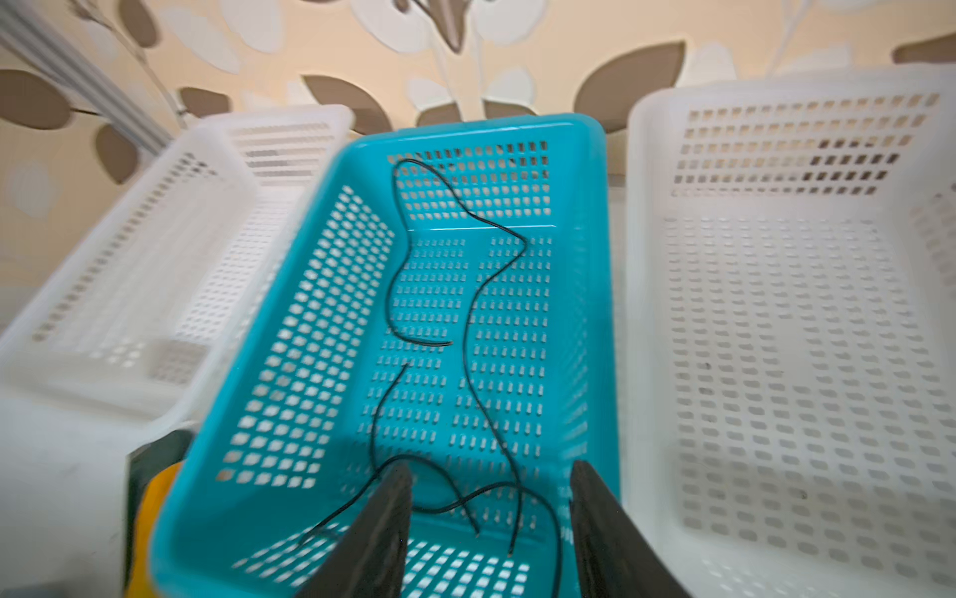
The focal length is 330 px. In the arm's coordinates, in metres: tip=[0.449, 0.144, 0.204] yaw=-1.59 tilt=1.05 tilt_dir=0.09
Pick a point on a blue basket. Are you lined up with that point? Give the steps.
Blue basket: pixel (309, 310)
Going straight down, the gripper lands at: (533, 505)
Offset right in the image ~ -0.178 m
Offset up in the image ~ 0.136 m
Image right, in the arm's axes = (cos(yaw), sin(yaw)) = (cos(-1.59), sin(-1.59)) = (-0.019, -1.000)
Image up, in the arm's axes = (-sin(yaw), cos(yaw)) = (1.000, -0.019)
Move = offset right * image right + offset up * image up = -0.178 * (-0.019, -1.000) + 0.136 * (1.000, -0.019) = (0.139, 0.175) m
Target = tip + move = (0.449, 0.144) + (0.139, 0.175) = (0.588, 0.319) m
Length of the move = sqrt(0.139**2 + 0.175**2) = 0.223 m
Lined up (within 0.02 m)? 0.223 >= 0.02, so no
